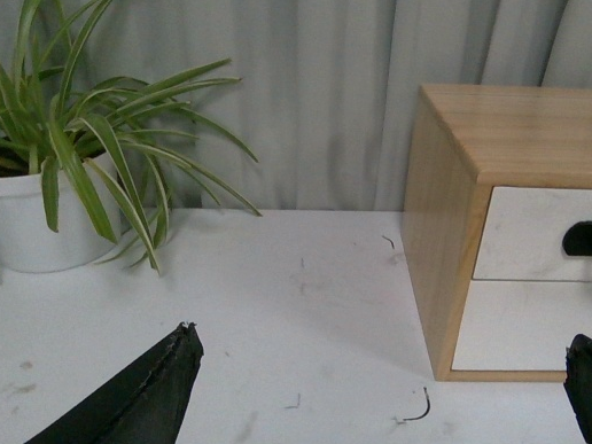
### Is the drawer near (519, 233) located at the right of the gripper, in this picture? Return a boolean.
true

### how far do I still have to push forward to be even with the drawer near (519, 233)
21.4 cm

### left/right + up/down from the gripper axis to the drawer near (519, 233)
12.7 cm to the right, 9.8 cm down

